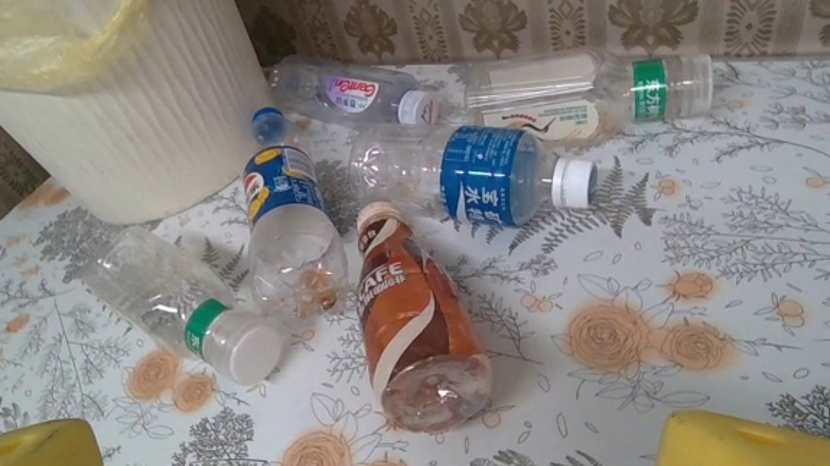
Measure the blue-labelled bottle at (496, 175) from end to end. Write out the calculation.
Actual size ≈ 15.7 cm
Opposite edges: (352, 158), (594, 187)
Apparent size = √((594 - 352)² + (187 - 158)²) = 244 px
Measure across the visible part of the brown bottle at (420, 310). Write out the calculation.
Actual size ≈ 5.2 cm
Opposite edges: (364, 337), (456, 295)
Apparent size = √((456 - 364)² + (337 - 295)²) = 101 px
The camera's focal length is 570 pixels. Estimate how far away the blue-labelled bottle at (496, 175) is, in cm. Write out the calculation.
Depth = focal length · actual size / apparent size = 570 · 15.7 / 244 = 36.7 cm
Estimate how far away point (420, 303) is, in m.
0.28
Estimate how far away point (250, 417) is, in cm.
33.6
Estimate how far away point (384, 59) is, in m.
0.64
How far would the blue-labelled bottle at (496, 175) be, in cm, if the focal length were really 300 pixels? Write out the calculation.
Depth = focal length · actual size / apparent size = 300 · 15.7 / 244 = 19.3 cm
